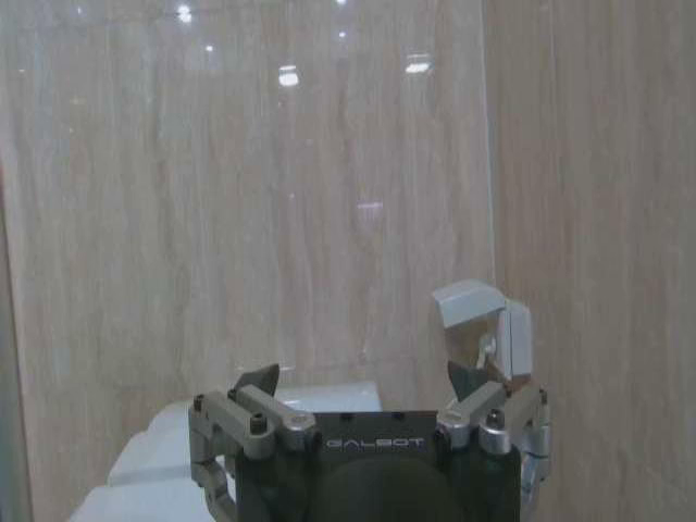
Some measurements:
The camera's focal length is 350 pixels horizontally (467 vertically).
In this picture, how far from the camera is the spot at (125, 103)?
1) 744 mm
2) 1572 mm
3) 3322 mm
1) 744 mm
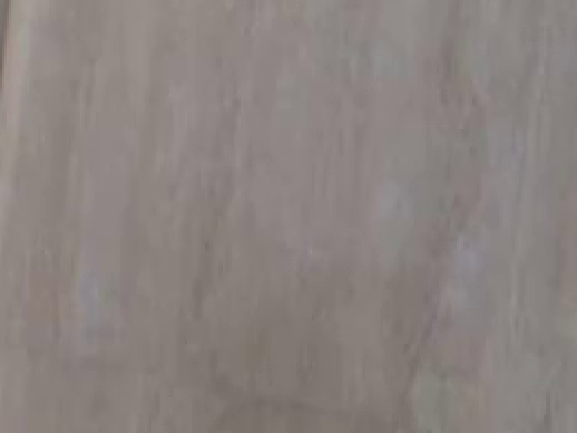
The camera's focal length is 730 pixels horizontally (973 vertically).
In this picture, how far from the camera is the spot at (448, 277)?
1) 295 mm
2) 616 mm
2) 616 mm
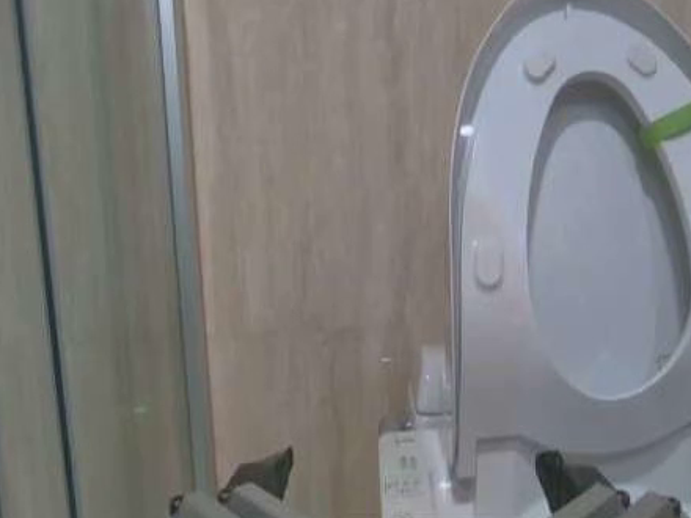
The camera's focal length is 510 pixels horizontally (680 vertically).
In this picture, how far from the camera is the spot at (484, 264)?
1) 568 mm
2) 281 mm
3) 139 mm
1) 568 mm
